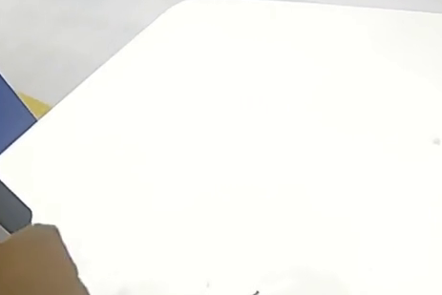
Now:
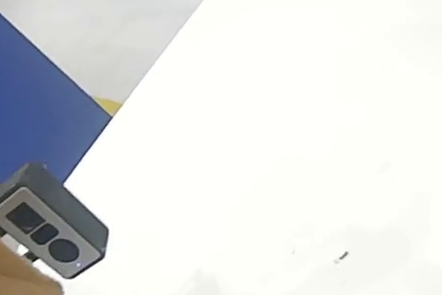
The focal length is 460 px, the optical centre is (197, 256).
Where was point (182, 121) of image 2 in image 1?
[120, 136]
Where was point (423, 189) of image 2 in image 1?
[345, 240]
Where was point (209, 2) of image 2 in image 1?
[159, 25]
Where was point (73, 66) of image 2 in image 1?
[0, 55]
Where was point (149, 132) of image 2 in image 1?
[84, 140]
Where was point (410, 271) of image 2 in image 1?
out of view
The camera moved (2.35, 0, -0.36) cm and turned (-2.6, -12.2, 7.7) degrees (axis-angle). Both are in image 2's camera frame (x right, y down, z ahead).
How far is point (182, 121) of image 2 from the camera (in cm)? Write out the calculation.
In image 1: (120, 136)
Lens distortion: small
With the camera's turn undone = (120, 136) rotated by (2.6, 12.2, -7.7) degrees = (201, 120)
Parallax in x = 201 - 182 = 19 px
Pixels from centre = 201 - 197 = 4 px
Depth = (focal length * move right - pixels from centre * move ahead) / parallax = (460 * 2.35 - 4 * (-0.36)) / 19 = (1081 - (-1.44)) / 19 = 1082.44 / 19 = 57.0 cm
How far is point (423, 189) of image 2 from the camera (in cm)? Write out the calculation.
In image 1: (345, 240)
Lens distortion: small
With the camera's turn undone = (345, 240) rotated by (2.6, 12.2, -7.7) degrees = (458, 188)
Parallax in x = 458 - 423 = 35 px
Pixels from centre = 458 - 197 = 261 px
Depth = (focal length * move right - pixels from centre * move ahead) / parallax = (460 * 2.35 - 261 * (-0.36)) / 35 = (1081 - (-93.96)) / 35 = 1174.96 / 35 = 33.6 cm
